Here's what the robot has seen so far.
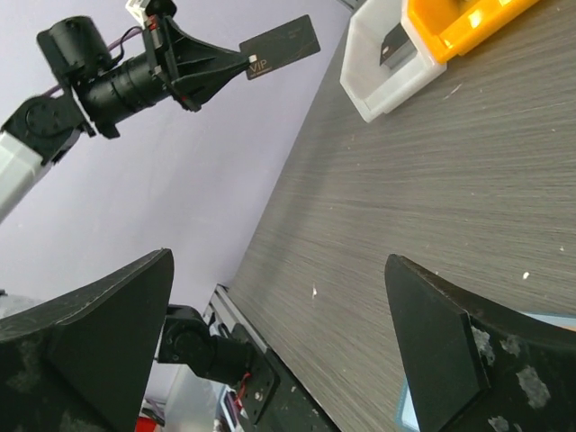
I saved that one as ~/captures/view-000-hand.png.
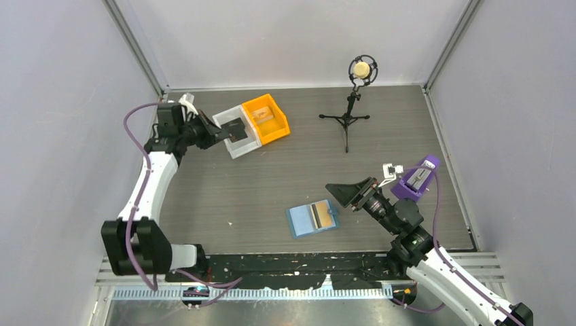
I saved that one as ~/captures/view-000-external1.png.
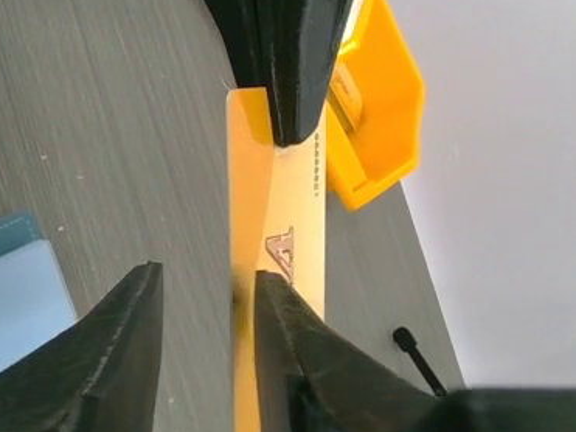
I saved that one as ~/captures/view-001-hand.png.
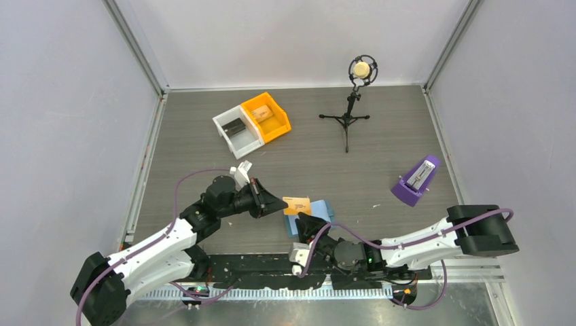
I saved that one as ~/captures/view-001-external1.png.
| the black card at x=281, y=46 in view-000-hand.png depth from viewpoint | 42 cm. |
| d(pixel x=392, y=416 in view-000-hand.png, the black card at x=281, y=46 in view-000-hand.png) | 38 cm. |
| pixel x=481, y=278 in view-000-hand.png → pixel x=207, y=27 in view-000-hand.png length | 72 cm. |
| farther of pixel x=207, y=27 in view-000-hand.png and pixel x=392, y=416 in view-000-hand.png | Pixel x=207, y=27 in view-000-hand.png. |
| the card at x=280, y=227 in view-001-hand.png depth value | 16 cm. |
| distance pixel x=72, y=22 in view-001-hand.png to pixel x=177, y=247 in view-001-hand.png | 14 cm. |
